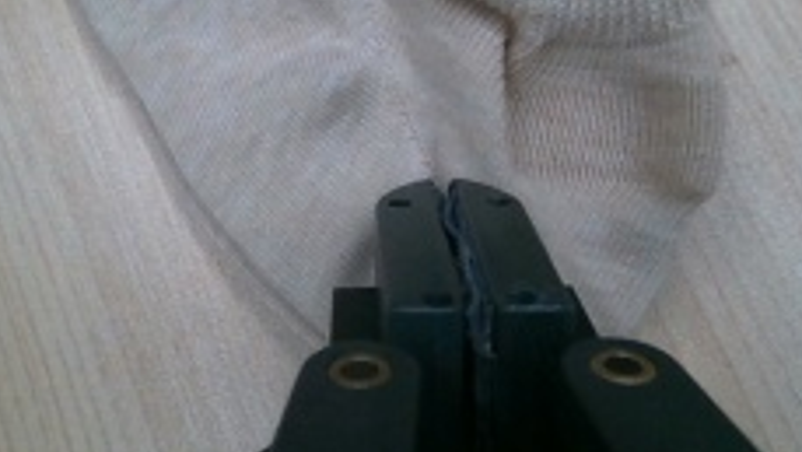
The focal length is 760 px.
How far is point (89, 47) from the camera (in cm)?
12.8
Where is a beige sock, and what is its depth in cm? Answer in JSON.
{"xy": [379, 26], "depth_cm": 11.0}
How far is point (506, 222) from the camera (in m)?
0.08
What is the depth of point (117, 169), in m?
0.12
